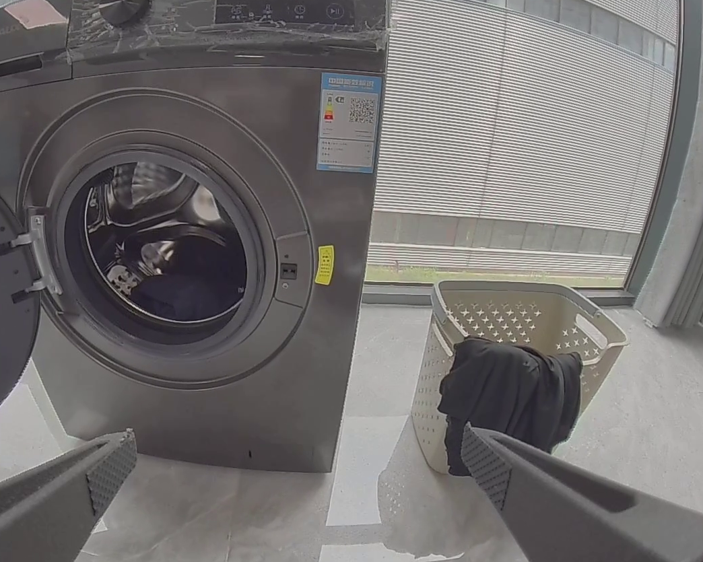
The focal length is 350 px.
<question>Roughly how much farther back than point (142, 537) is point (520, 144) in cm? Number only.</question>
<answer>75</answer>
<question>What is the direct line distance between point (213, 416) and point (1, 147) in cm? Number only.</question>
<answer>56</answer>
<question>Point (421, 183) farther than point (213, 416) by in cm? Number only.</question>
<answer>68</answer>
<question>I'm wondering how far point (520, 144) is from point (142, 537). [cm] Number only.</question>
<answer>160</answer>
